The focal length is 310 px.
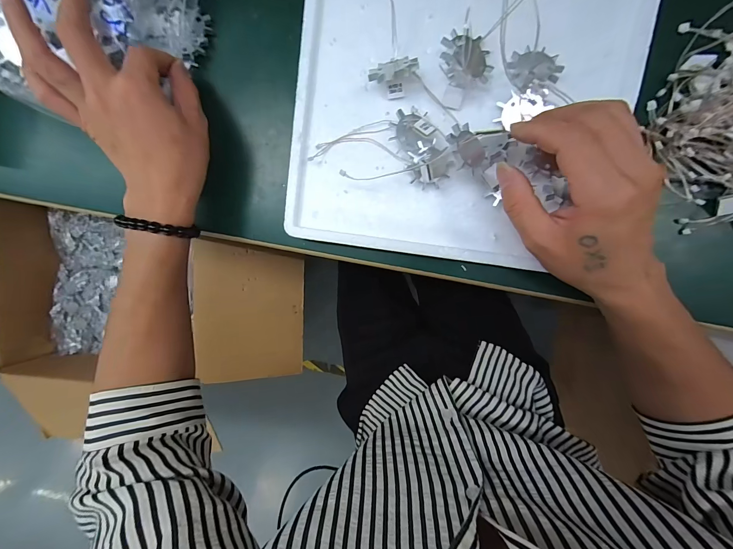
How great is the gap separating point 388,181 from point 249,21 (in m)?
0.21

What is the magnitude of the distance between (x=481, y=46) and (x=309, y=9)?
15.0cm

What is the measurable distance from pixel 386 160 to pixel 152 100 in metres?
0.19

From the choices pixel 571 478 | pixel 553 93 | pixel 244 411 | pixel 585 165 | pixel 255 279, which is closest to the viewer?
pixel 585 165

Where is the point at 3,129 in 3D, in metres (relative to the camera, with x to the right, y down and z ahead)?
(-0.430, -0.172, 0.364)

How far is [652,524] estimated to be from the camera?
21.6 cm

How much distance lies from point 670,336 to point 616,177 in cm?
14.3

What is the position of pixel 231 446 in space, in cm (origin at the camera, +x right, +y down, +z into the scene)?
(-41.4, 52.5, 94.0)

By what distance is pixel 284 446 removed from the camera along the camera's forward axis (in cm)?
101.8

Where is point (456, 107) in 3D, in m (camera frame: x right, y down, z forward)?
(0.076, -0.141, 0.259)

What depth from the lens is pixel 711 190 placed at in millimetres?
253

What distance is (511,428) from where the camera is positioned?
0.36m

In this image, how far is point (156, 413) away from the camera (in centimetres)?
26.7

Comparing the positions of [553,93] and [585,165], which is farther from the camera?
[553,93]

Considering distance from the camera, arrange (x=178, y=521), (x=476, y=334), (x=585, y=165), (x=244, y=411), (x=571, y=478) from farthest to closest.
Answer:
(x=244, y=411) > (x=476, y=334) > (x=571, y=478) > (x=178, y=521) > (x=585, y=165)

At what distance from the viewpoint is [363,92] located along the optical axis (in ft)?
0.90

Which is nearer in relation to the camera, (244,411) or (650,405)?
(650,405)

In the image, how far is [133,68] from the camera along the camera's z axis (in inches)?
9.00

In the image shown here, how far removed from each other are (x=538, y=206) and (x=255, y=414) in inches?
41.03

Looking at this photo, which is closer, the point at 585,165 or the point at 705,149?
the point at 585,165

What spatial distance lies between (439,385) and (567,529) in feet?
0.59

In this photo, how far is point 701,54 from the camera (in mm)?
240

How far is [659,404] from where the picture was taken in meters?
0.28
